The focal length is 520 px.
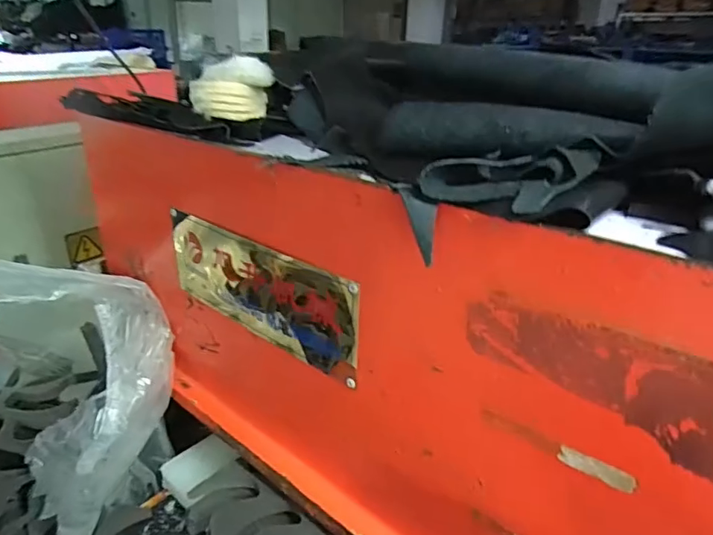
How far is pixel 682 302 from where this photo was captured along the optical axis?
263 mm

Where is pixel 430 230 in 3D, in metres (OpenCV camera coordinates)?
(0.045, -0.023, 0.326)

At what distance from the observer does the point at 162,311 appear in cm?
68.3

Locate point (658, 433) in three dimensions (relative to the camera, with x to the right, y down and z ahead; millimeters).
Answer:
(164, 90, 292)

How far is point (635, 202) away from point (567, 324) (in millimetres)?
90

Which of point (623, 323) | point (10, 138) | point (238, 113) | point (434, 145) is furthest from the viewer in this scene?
point (10, 138)

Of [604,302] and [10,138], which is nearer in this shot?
[604,302]

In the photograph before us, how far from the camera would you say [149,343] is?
65.7cm

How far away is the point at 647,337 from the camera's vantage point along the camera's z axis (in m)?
0.279

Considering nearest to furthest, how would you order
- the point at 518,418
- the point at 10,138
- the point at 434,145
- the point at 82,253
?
the point at 518,418 → the point at 434,145 → the point at 10,138 → the point at 82,253

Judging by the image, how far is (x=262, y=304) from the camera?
0.512m

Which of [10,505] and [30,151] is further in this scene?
[30,151]

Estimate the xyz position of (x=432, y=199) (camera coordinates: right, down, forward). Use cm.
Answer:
(4.8, -4.3, 33.3)

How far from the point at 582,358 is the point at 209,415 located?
46.0cm

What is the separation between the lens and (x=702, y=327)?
261 millimetres

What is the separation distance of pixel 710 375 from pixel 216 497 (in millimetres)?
506

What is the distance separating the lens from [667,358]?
0.907 feet

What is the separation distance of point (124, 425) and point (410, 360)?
0.357 meters

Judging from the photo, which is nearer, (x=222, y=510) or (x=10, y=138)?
(x=222, y=510)

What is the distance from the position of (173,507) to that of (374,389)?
0.392 m

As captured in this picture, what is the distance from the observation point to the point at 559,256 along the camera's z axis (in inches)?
11.68

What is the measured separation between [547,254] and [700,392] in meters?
0.100

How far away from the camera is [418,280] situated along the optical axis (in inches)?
14.57
